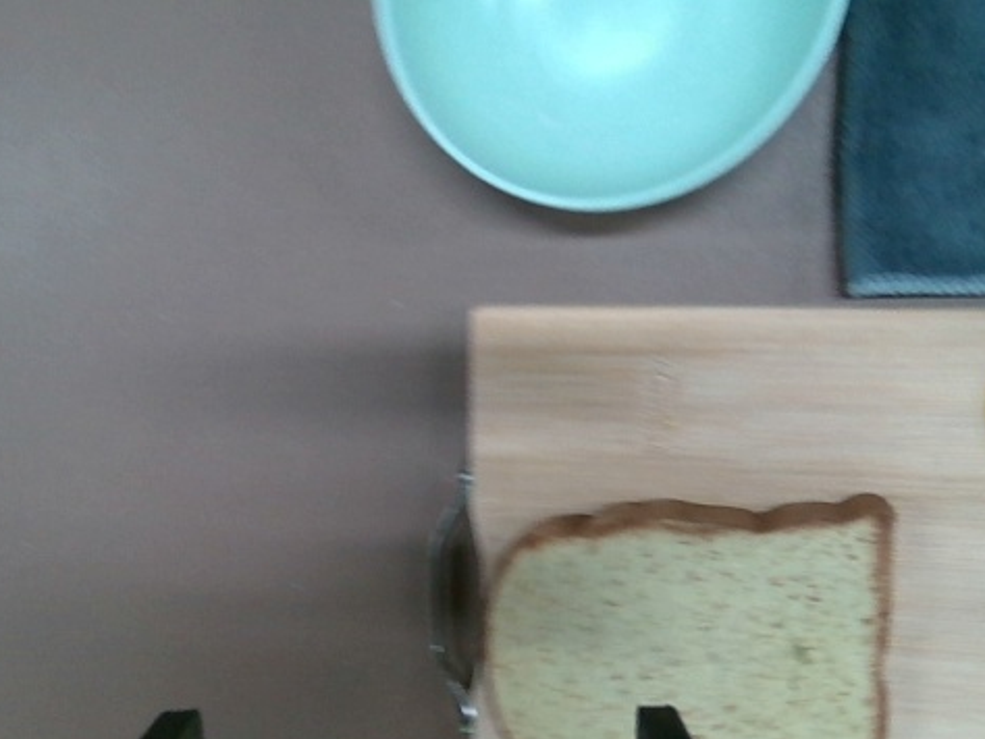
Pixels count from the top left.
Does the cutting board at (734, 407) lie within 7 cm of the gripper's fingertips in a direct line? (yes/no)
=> no
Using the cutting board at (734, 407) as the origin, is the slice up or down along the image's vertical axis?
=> down
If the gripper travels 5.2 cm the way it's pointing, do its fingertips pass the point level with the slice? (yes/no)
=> no
